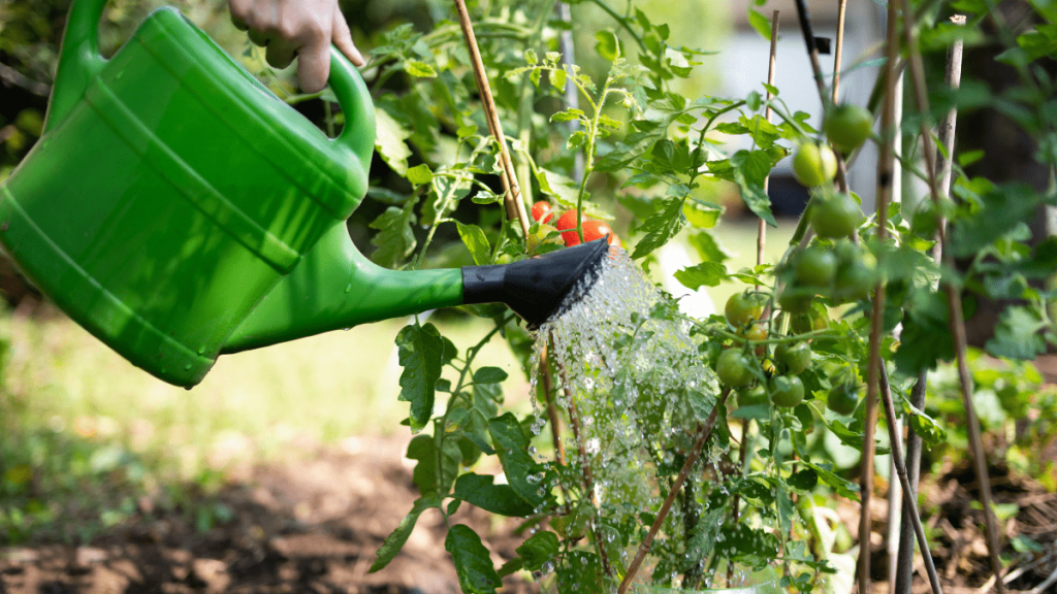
In camera coordinates, the cluster of tomatoes at pixel [806, 281] has a depth of 49 centimetres.
In real life, the cluster of tomatoes at pixel [806, 281] is about 18 centimetres long.
Based on the photo, the length of the watering can spout at pixel [405, 292] is estimated at 28 centimetres.
